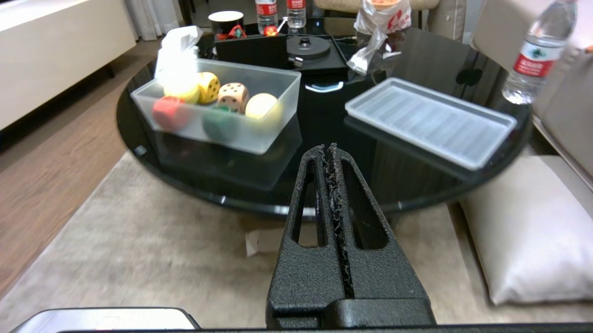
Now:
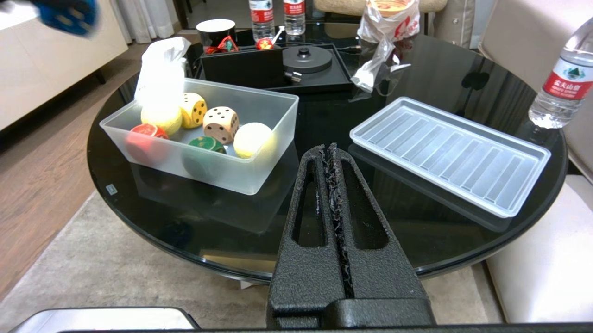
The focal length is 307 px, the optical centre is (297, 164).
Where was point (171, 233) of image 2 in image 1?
[195, 181]
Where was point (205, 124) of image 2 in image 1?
[219, 97]
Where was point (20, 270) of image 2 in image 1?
[45, 241]
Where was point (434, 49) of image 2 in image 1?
[425, 40]
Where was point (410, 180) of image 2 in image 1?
[396, 142]
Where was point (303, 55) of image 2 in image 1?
[304, 44]
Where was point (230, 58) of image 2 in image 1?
[241, 43]
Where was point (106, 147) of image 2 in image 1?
[132, 119]
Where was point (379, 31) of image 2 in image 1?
[373, 23]
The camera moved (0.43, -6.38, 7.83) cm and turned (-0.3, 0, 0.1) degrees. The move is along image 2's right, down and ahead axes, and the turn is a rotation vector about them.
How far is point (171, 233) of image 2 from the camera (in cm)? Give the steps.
Match in image 1: (195, 181)
Lens distortion: small
Corrected for the turn = (195, 181) rotated by (0.3, 0, -0.1) degrees = (195, 180)
Parallax in y = 180 - 233 = -53 px
Pixels from centre = 180 - 164 = 16 px
Depth = (focal length × move down - pixels from centre × move ahead) / parallax = (307 × (-6.38) - 16 × 7.83) / (-53) = (-1958.66 - 125.28) / (-53) = -2083.94 / (-53) = 39.3 cm
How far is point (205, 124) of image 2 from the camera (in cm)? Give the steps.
Match in image 1: (219, 97)
Lens distortion: small
Corrected for the turn = (219, 97) rotated by (0.3, 0, -0.1) degrees = (219, 95)
Parallax in y = 95 - 124 = -29 px
Pixels from centre = 95 - 164 = -69 px
Depth = (focal length × move down - pixels from centre × move ahead) / parallax = (307 × (-6.38) - (-69) × 7.83) / (-29) = (-1958.66 - (-540.27)) / (-29) = -1418.39 / (-29) = 48.9 cm
